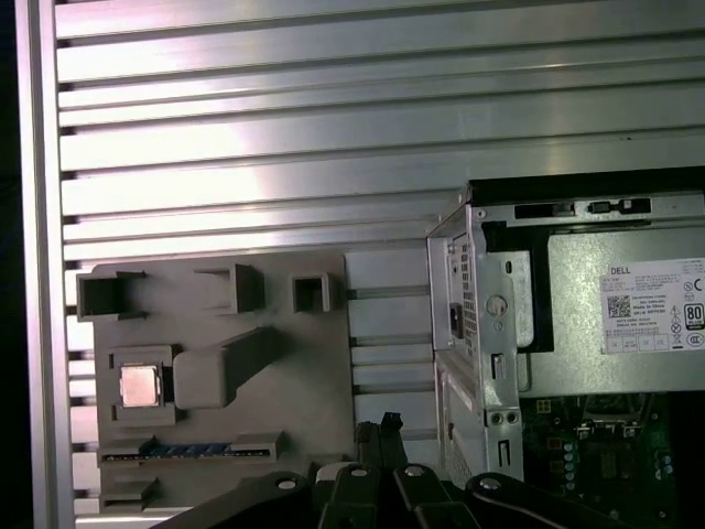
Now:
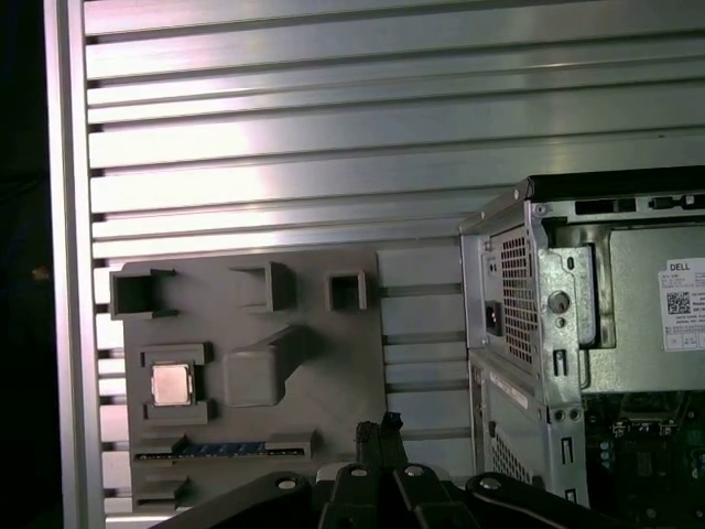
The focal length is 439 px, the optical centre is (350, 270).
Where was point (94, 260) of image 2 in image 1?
[65, 262]
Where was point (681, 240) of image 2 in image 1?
[621, 244]
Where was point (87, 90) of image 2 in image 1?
[59, 93]
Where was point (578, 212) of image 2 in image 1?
[518, 216]
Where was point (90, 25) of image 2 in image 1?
[62, 29]
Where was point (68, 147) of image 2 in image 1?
[39, 149]
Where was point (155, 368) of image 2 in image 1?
[124, 370]
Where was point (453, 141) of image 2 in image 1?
[421, 144]
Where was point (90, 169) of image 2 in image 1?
[62, 171]
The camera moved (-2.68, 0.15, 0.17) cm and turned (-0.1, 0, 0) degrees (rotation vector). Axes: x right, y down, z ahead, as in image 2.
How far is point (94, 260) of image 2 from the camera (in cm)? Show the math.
Same point in image 1: (65, 262)
Lens distortion: small
With the camera's turn undone = (65, 262) rotated by (0.1, 0, 0) degrees = (65, 261)
Parallax in x = 65 - 94 = -29 px
Pixels from centre = 65 - 350 = -285 px
Depth = (focal length * move right - pixels from centre * move ahead) / parallax = (439 * (-2.68) - (-285) * 0.17) / (-29) = (-1176.52 - (-48.45)) / (-29) = -1128.07 / (-29) = 38.9 cm
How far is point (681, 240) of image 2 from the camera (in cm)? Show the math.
Same point in image 1: (621, 244)
Lens distortion: small
With the camera's turn undone = (621, 244) rotated by (0.1, 0, 0) degrees = (621, 243)
Parallax in x = 621 - 681 = -60 px
Pixels from centre = 621 - 350 = 271 px
Depth = (focal length * move right - pixels from centre * move ahead) / parallax = (439 * (-2.68) - 271 * 0.17) / (-60) = (-1176.52 - 46.07) / (-60) = -1222.59 / (-60) = 20.4 cm
